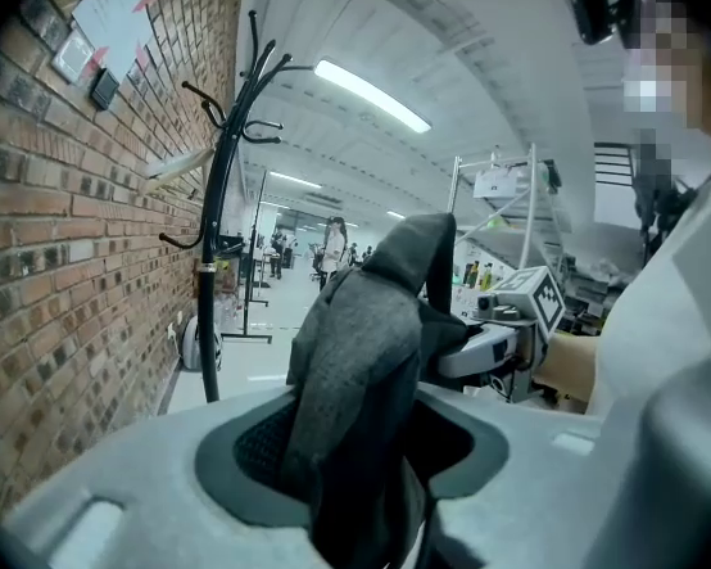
* **lens-to-point 421,176 distance:** 3.43 metres
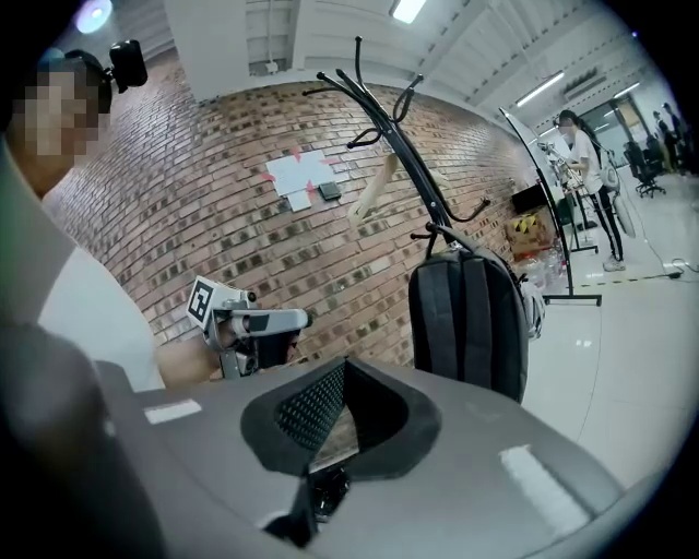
* **lens-to-point 417,194 distance:** 0.89 metres
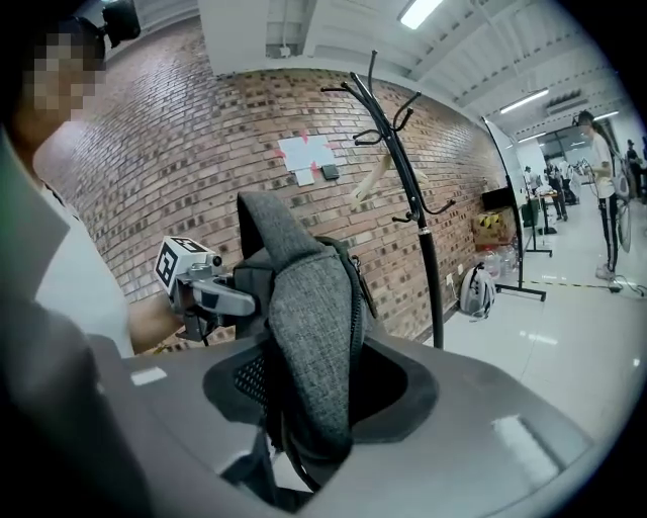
* **lens-to-point 218,204 distance:** 0.66 metres
